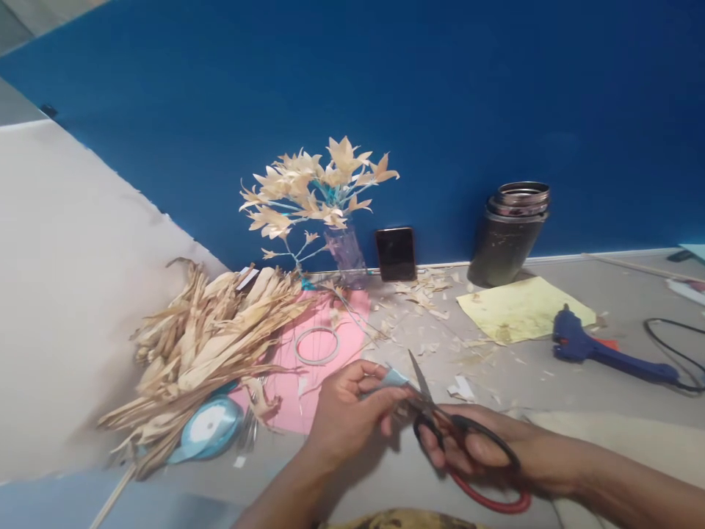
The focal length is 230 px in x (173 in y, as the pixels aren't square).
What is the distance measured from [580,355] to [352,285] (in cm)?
38.5

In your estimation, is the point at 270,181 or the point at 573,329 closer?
the point at 270,181

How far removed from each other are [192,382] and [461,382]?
391mm

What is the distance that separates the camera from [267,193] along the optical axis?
336 mm

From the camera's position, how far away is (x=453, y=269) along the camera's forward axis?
0.547 meters

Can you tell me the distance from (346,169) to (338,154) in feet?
0.073

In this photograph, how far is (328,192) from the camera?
32.8cm

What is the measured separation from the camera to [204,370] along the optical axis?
1.107 ft

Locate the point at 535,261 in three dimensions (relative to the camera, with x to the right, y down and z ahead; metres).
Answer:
(0.389, -0.009, 0.526)

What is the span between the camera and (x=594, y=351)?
342 millimetres

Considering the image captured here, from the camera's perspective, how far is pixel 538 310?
426 mm

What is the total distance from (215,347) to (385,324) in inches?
12.12

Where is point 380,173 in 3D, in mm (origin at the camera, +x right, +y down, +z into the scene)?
(39, -168, 324)

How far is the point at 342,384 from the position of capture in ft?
0.838

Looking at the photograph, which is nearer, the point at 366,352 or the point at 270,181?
the point at 270,181

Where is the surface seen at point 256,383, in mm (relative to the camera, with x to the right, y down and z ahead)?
(-160, 264, 376)

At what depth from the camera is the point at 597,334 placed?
38.6cm

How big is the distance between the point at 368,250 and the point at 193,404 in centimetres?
46.8

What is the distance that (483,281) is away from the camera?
48.9 cm

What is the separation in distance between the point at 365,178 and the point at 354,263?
0.209 metres
